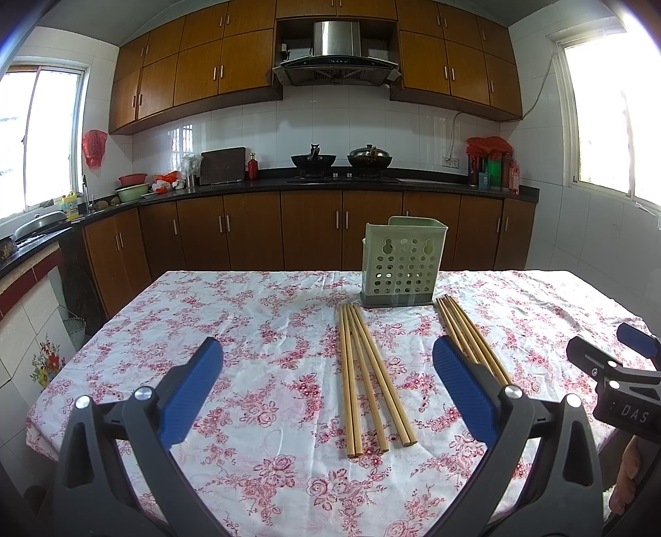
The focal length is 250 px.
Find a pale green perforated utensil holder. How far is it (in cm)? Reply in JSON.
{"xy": [403, 252], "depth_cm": 38.4}
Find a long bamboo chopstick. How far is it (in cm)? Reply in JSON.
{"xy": [405, 431], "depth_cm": 19.5}
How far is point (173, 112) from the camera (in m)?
1.519
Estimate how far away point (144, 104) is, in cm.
133.6
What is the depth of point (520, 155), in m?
1.552
